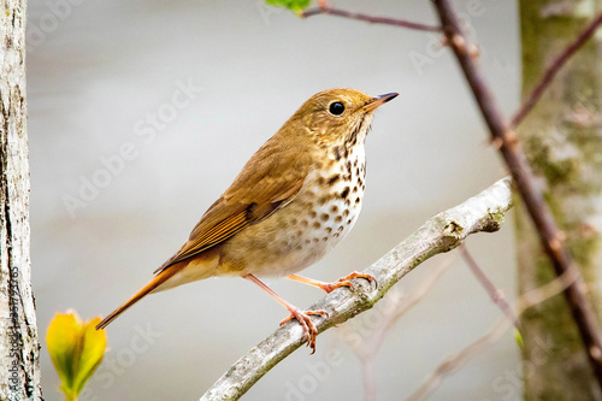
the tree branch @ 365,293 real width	1.3cm.
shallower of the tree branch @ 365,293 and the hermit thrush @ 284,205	The tree branch.
